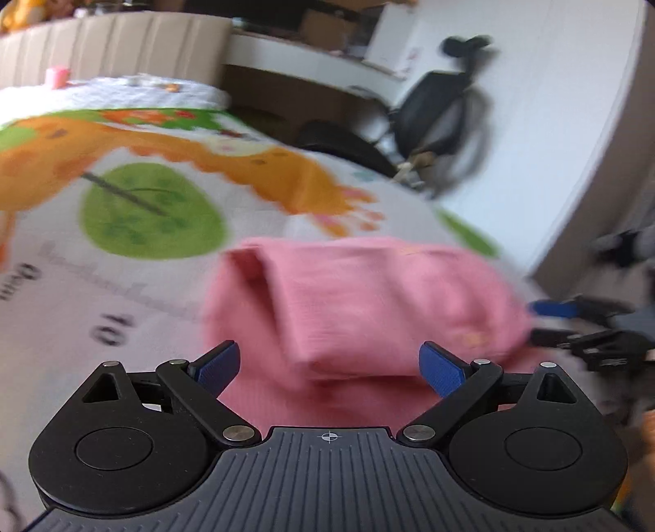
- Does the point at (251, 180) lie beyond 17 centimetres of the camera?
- yes
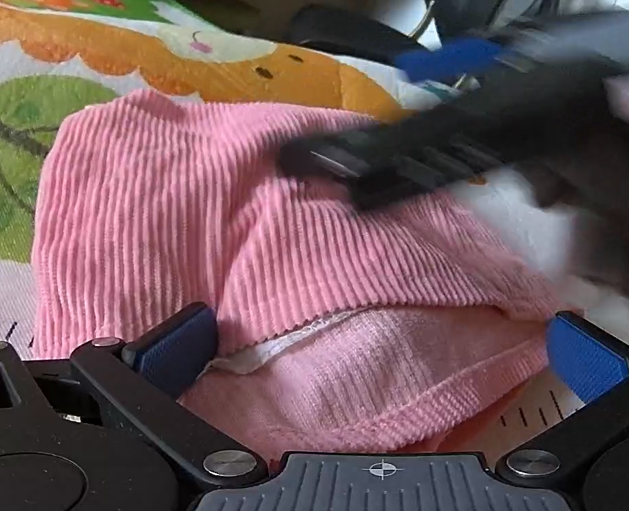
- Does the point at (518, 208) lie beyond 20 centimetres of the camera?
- yes
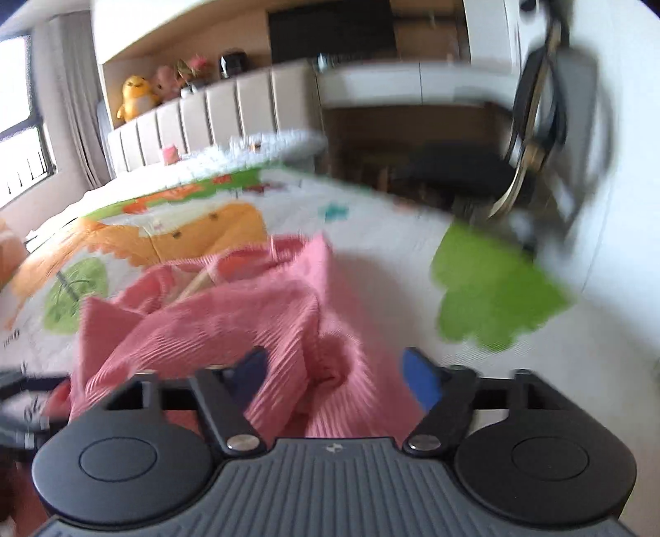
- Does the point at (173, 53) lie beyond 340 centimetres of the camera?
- no
